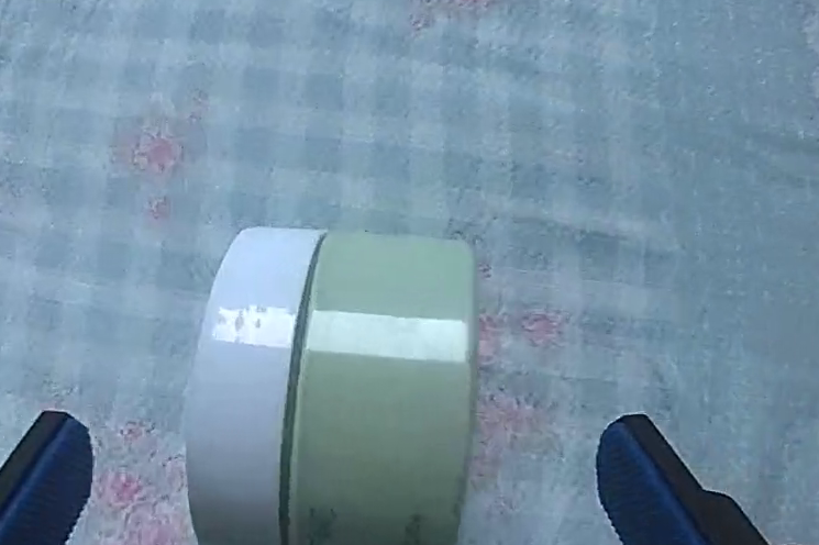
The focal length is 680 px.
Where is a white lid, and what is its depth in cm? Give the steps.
Location: (238, 393)
Endpoints: (188, 388), (287, 400)
Size in pixels = √((287 − 188)² + (400 − 388)²) = 100 px
Actual size ≈ 1.5 cm
Depth = focal length × actual size ÷ size in pixels = 680 × 1.5 ÷ 100 = 10.2 cm
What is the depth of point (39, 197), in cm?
17.4
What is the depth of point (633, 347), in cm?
15.6
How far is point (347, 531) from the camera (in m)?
0.097
